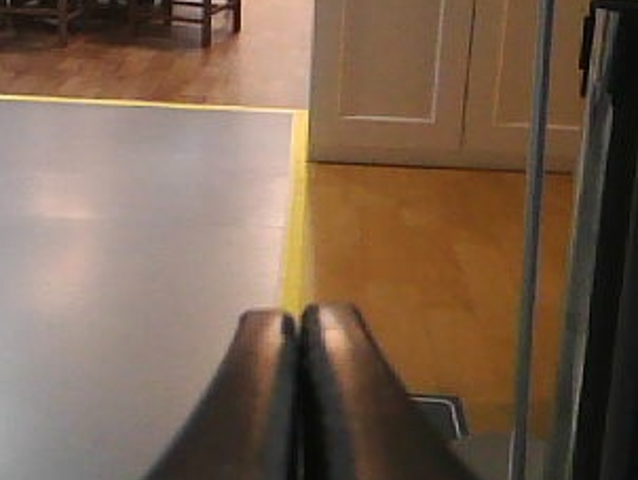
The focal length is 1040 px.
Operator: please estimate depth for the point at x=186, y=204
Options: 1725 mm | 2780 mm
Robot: 2780 mm
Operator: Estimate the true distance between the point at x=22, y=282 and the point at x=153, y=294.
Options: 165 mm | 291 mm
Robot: 291 mm
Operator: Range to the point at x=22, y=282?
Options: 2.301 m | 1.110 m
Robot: 2.301 m
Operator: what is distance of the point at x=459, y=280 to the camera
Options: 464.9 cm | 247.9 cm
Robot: 247.9 cm
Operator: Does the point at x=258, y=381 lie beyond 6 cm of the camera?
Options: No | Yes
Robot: Yes
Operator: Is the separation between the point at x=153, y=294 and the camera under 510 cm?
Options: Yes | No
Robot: Yes
